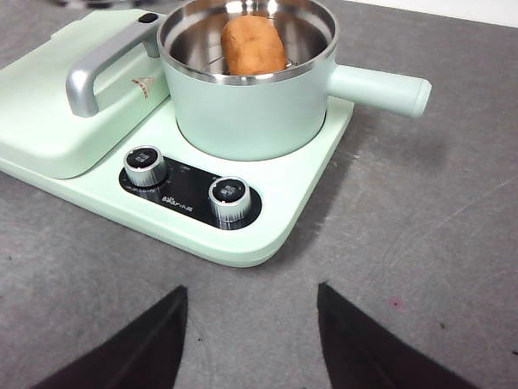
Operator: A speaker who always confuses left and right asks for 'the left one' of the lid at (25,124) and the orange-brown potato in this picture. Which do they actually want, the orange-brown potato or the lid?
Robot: the orange-brown potato
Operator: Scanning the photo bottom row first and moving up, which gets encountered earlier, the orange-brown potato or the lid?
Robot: the lid
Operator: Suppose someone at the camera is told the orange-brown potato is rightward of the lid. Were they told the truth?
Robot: yes
